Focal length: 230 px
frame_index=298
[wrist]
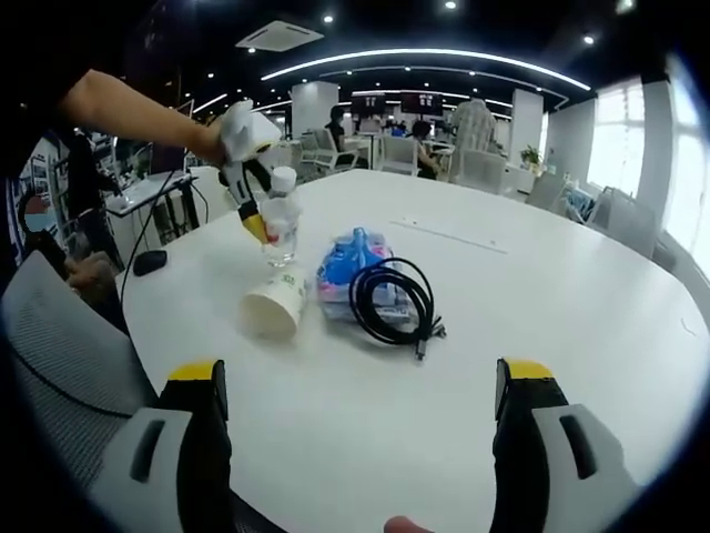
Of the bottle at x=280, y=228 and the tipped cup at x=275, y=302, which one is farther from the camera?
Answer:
It's the bottle.
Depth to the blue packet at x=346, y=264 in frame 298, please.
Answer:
About 0.356 m from the camera.
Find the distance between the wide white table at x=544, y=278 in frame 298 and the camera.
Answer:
Looks like 0.369 m.
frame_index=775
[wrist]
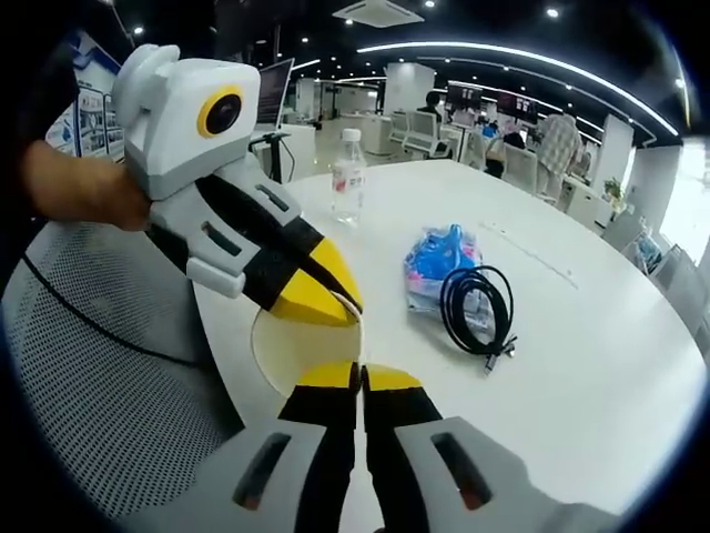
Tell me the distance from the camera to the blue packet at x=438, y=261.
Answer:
Maybe 0.331 m.
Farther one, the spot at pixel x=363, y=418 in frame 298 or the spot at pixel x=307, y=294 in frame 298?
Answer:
The spot at pixel x=307, y=294 in frame 298 lies farther out.
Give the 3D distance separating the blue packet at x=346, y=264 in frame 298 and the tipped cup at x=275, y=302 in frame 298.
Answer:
That's roughly 0.145 m.
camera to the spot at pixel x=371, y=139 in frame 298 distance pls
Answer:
Approximately 3.354 m.
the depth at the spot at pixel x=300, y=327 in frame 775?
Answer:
0.131 m.
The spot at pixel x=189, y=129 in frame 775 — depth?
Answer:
0.072 m or so.
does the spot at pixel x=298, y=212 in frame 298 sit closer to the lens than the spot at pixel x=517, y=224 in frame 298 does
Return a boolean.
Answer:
True
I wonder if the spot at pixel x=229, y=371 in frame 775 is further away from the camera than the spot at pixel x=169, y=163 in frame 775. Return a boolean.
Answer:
True
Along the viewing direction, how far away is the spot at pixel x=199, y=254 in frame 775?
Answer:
Depth: 0.094 m.
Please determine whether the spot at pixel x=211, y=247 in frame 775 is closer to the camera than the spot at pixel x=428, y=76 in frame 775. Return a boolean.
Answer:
True
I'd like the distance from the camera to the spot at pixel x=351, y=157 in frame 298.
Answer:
2.896 m or so.
